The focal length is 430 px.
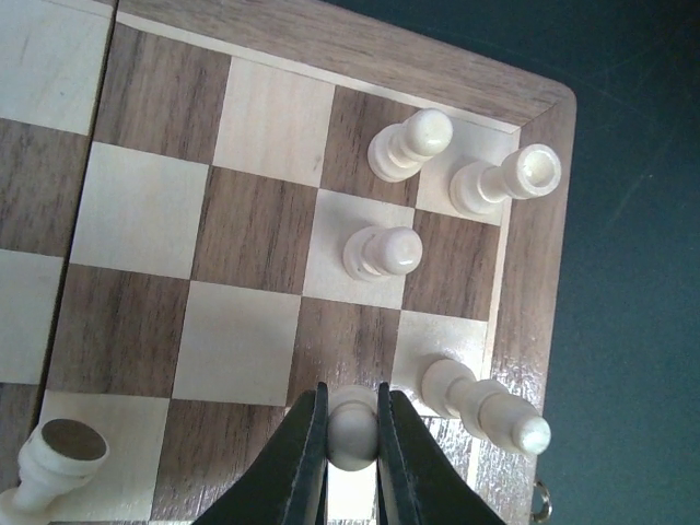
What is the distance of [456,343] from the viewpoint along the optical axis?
132 mm

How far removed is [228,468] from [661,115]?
222 mm

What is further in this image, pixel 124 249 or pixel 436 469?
pixel 124 249

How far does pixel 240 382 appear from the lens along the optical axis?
114 millimetres

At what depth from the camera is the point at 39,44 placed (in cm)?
10.3

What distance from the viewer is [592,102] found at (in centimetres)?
17.9

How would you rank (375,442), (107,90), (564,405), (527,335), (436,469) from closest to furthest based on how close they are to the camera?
(436,469) → (375,442) → (107,90) → (527,335) → (564,405)

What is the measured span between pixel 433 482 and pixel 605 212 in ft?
0.538

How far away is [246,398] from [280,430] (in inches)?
1.84

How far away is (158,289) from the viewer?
0.356ft

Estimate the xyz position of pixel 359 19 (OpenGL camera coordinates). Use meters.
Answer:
(0.002, 0.072, -0.125)

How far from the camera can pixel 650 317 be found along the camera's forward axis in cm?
18.4

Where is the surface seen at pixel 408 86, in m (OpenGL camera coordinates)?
(0.017, 0.054, -0.129)

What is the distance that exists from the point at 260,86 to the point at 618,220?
155 millimetres

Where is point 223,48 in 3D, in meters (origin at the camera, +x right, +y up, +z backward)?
(-0.034, 0.058, -0.114)

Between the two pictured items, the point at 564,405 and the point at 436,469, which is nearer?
the point at 436,469

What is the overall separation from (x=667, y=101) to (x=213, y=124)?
19.8cm

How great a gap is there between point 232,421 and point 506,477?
0.088 m

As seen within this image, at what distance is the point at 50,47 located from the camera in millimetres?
103

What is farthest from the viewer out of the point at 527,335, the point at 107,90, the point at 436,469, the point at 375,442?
the point at 527,335

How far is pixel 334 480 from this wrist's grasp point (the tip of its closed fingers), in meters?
0.037

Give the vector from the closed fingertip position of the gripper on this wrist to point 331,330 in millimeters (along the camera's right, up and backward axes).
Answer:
(-6, 15, -25)

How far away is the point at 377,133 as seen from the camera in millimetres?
123

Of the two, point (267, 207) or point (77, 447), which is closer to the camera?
point (77, 447)

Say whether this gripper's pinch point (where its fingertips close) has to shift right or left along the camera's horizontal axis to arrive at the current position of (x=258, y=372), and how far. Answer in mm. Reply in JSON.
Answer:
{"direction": "left", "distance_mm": 26}

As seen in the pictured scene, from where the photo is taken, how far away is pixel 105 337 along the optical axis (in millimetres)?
105

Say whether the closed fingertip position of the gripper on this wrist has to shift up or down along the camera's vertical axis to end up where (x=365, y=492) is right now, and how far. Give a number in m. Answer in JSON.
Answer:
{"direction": "down", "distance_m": 0.032}
